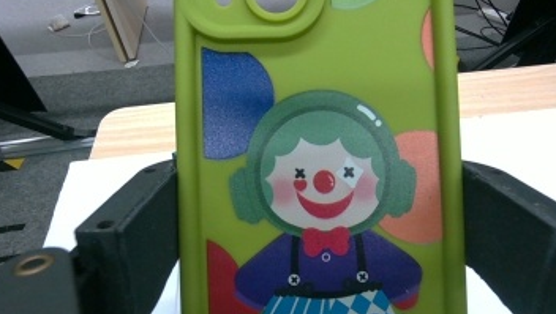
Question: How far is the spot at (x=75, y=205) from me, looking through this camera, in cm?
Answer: ~28.8 cm

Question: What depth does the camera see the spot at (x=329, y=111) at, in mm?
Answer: ~87 mm

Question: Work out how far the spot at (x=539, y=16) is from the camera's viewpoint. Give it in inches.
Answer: ~46.0 in

